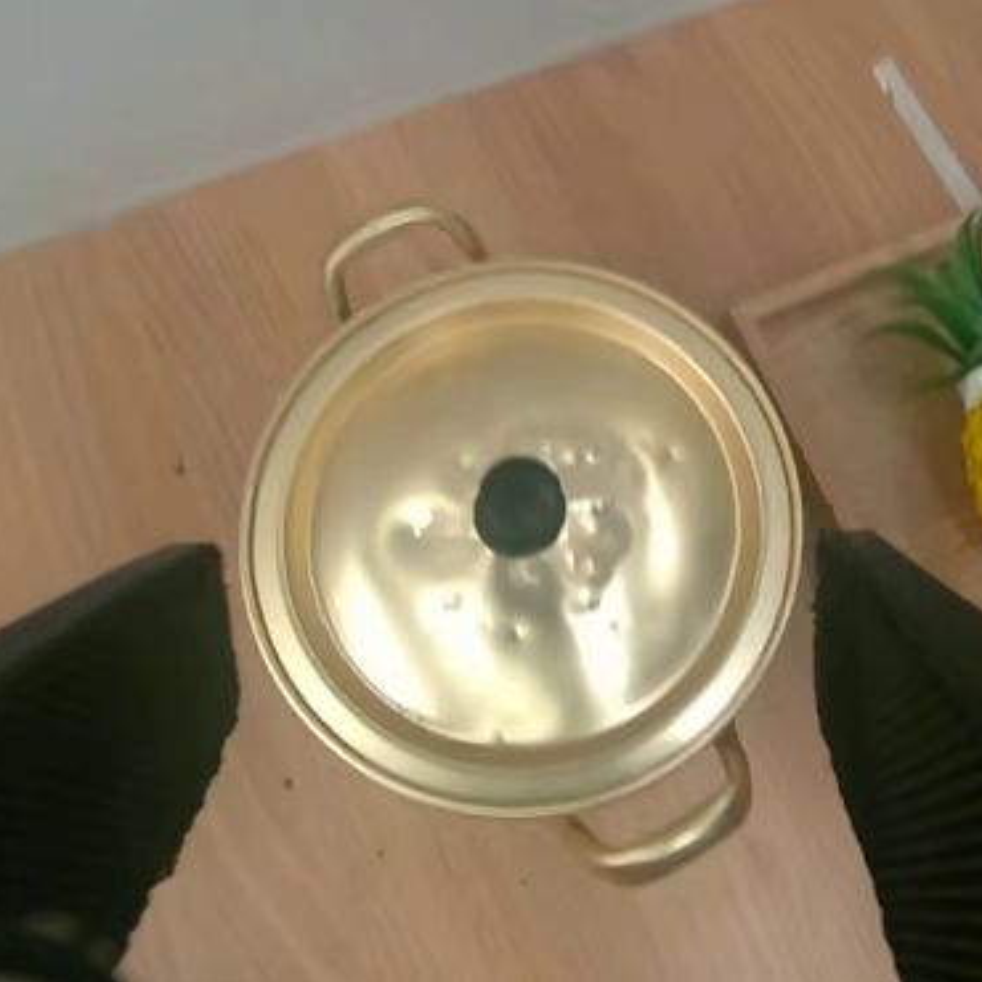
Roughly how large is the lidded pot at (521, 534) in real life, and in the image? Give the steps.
True size ≈ 17.0 cm
Edge pixels: (436, 804), (633, 283)
Size in the image = √((633 − 436)² + (804 − 283)²) = 557 px
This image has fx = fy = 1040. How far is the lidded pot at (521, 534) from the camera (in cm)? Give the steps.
Distance from the camera = focal length × true size ÷ size in the image = 1040 × 17.0 ÷ 557 = 31.7 cm
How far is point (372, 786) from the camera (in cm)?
35.3
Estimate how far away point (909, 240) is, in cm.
42.2
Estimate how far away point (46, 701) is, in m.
0.084
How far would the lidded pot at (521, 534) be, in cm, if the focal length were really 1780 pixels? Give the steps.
Distance from the camera = focal length × true size ÷ size in the image = 1780 × 17.0 ÷ 557 = 54.3 cm
